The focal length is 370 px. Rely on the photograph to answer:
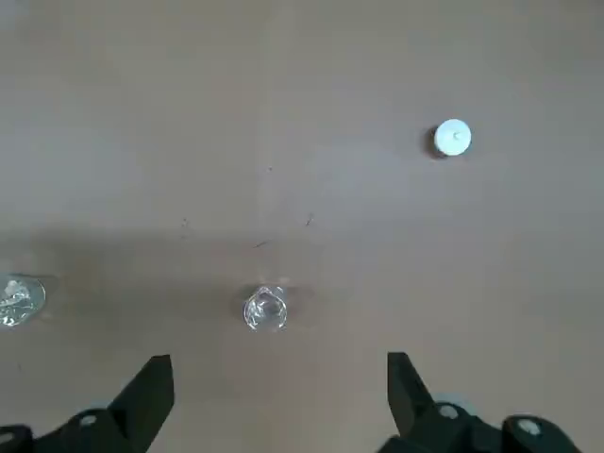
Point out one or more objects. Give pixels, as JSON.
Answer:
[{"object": "beaker", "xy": [265, 309]}]

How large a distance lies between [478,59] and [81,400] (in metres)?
0.830

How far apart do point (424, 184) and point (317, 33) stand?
0.282 m

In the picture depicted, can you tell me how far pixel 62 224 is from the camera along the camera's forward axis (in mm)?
575

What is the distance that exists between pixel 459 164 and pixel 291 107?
0.897ft

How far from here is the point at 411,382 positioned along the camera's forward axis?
113mm

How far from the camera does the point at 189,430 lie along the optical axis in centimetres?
59.5

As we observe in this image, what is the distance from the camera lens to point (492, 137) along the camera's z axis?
55.8 cm

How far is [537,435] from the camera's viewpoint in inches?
3.39

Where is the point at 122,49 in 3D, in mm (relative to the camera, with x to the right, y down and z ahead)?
(-278, -274, 556)

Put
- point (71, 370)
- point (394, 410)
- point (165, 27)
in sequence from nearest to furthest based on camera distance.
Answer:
1. point (394, 410)
2. point (165, 27)
3. point (71, 370)

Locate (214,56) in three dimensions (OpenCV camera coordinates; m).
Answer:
(-0.135, -0.263, 0.556)

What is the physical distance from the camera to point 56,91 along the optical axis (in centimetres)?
56.1

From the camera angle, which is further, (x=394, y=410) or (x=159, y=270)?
(x=159, y=270)

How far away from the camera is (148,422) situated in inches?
4.58

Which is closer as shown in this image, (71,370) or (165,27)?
(165,27)

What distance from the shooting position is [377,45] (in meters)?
0.552

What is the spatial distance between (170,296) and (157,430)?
47.8cm
